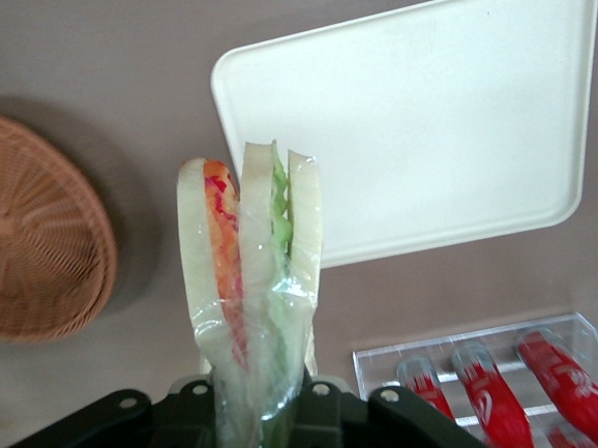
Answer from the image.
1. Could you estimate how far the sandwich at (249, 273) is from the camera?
Approx. 5.1 inches.
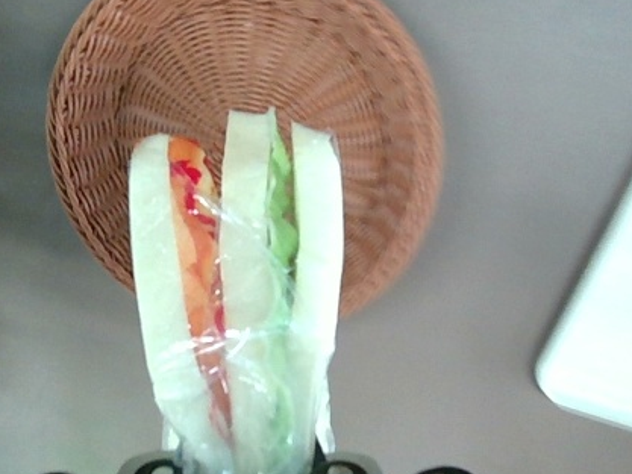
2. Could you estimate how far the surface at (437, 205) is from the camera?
Approx. 18.9 inches.
